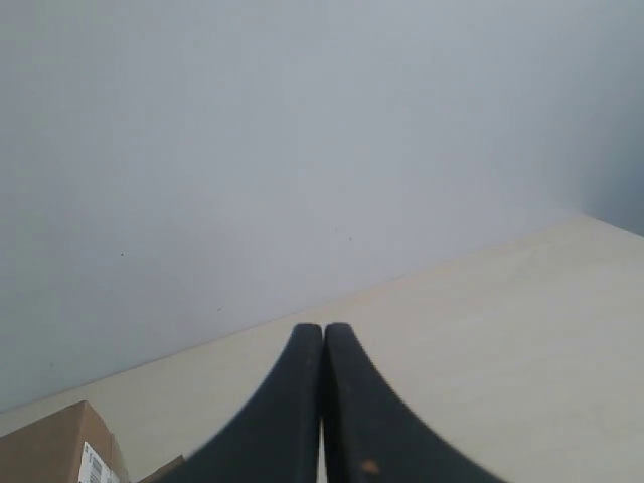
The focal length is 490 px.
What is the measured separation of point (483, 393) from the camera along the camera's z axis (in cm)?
45.2

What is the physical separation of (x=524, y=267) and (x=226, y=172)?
407mm

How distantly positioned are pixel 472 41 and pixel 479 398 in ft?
1.416

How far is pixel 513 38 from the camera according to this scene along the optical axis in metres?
0.639

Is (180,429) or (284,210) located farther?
(284,210)

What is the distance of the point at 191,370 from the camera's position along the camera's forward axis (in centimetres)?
66.0

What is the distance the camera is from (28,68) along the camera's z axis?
0.571 metres

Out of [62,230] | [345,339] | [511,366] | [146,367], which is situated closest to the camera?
[345,339]

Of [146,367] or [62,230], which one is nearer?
[62,230]

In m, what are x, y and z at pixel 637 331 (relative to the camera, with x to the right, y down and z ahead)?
(0.298, 0.103, 0.470)

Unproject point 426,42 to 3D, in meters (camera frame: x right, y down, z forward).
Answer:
(0.132, -0.224, 0.625)

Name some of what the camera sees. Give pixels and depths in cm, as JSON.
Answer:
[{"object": "white label", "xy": [94, 465], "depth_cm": 38.3}]

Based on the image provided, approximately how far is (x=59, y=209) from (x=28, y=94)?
0.142 m

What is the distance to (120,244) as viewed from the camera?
2.153 ft

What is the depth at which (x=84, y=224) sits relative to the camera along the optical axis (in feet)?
2.103

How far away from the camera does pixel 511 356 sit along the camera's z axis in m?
0.489

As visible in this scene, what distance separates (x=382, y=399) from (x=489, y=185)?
667 millimetres

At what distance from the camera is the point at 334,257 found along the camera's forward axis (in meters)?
0.706
